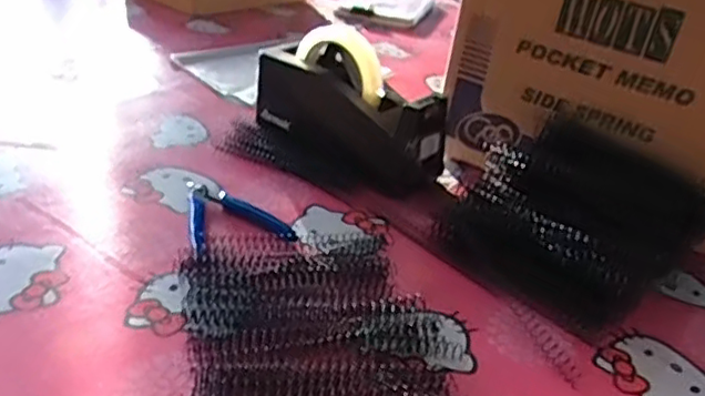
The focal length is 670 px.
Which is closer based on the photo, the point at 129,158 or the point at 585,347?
the point at 585,347

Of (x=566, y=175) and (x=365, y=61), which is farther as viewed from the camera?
(x=365, y=61)

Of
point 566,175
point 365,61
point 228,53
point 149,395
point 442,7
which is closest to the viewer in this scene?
point 149,395

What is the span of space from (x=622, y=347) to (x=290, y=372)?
249 millimetres

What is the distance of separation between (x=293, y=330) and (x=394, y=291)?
9.2 cm

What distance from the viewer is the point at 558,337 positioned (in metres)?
0.481

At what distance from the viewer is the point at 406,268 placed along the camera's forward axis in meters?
0.532

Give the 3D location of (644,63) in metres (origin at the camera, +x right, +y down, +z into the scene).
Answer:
(0.251, -0.115, 0.583)

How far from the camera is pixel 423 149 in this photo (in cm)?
62.9

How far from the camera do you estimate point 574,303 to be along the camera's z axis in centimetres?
51.1

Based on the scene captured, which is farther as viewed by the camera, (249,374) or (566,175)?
(566,175)

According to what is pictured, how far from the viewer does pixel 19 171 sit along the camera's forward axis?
607 mm

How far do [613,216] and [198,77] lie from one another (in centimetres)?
55.4

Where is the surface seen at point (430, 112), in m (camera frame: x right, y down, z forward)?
(0.071, -0.078, 0.612)

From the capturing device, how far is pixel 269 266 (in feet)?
1.628

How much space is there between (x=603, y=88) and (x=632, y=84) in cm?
3.4

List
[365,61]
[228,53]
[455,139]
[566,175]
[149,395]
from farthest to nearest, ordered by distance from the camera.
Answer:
[228,53]
[455,139]
[365,61]
[566,175]
[149,395]

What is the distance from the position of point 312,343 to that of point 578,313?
0.688 ft

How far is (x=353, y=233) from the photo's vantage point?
565 millimetres

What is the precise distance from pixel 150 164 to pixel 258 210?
0.142 m

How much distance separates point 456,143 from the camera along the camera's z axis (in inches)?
28.31

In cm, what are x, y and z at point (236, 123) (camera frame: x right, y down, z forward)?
(-12.7, -8.2, 73.5)

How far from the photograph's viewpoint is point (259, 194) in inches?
24.43
